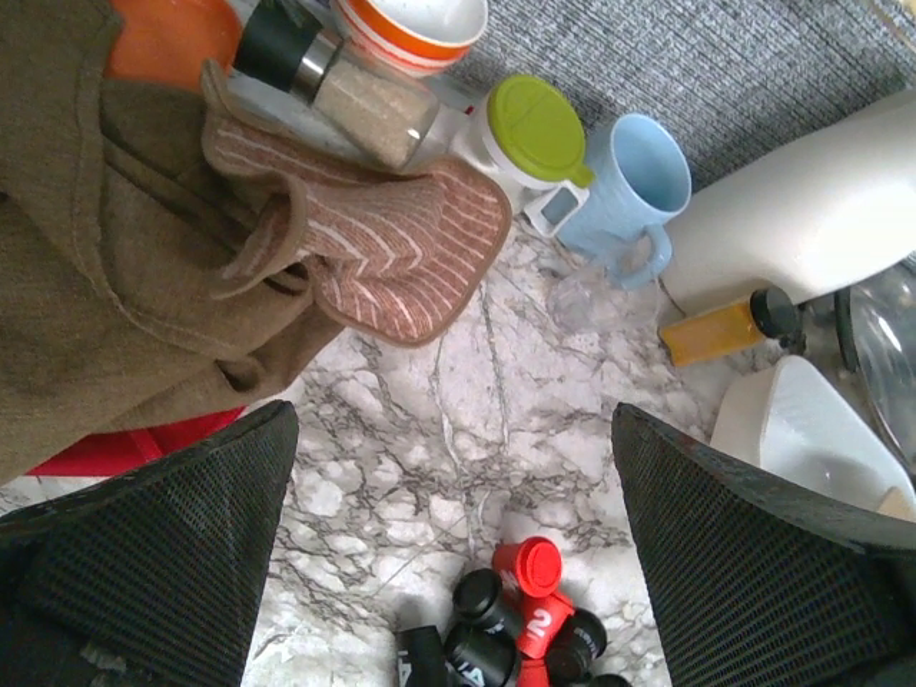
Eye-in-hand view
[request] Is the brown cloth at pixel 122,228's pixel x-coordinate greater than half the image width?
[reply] No
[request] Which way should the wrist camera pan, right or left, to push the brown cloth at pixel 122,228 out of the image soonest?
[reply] Right
